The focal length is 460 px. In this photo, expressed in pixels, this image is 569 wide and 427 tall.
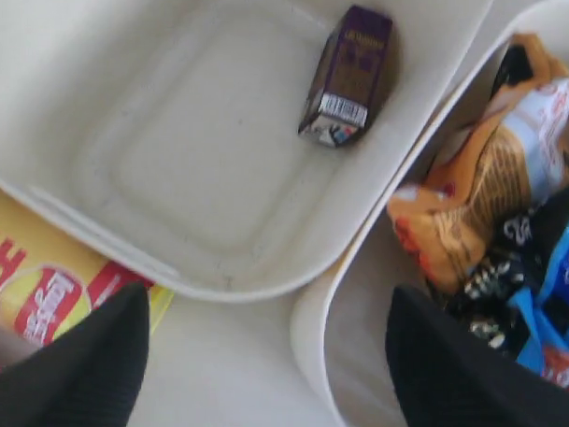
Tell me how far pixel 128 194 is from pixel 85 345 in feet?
0.754

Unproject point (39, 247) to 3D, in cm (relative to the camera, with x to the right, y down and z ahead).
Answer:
(-12.3, 1.7, 23.2)

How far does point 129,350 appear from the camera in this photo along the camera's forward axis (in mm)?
106

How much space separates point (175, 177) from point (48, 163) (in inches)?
3.00

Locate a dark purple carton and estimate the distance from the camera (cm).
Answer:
[347,77], 29.5 cm

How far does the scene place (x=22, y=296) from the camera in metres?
0.226

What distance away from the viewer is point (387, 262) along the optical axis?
0.321 metres

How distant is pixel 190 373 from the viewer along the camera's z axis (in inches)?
11.61

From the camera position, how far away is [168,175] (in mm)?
308

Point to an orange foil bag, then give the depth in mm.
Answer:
(484, 204), 226 mm

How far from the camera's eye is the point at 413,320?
0.350ft

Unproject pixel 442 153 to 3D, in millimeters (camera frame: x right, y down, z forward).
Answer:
(80, -30, 234)

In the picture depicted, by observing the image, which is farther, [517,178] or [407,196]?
[517,178]

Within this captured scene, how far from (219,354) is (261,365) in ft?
0.091

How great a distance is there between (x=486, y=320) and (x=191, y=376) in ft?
0.582

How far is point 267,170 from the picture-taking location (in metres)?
0.317

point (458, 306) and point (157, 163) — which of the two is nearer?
point (458, 306)

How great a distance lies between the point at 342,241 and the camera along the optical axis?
0.171m
